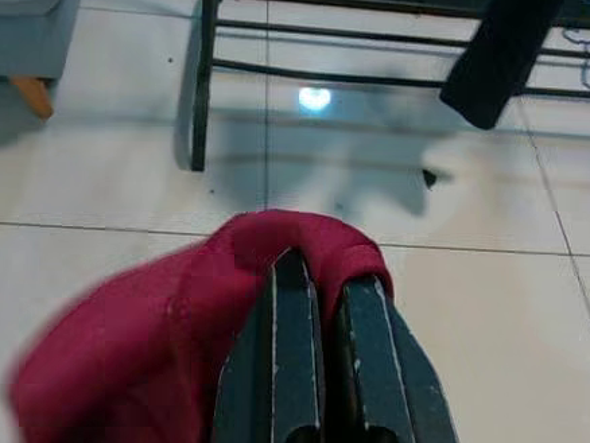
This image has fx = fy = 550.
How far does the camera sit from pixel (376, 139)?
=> 101.8 cm
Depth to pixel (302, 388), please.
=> 7.0 cm
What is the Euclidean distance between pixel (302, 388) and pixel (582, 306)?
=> 97.4 cm
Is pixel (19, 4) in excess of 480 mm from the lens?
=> yes
